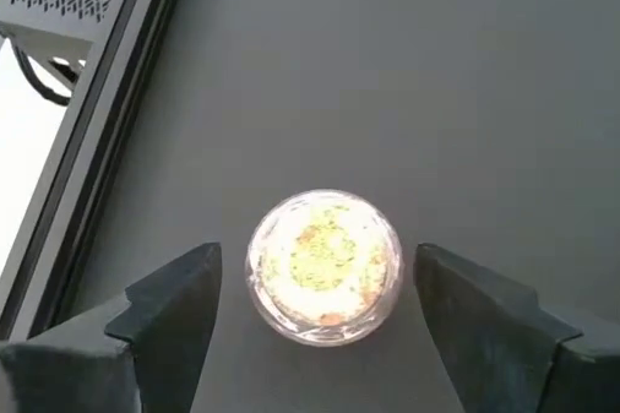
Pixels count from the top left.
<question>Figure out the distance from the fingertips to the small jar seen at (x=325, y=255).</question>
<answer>1.5 cm</answer>
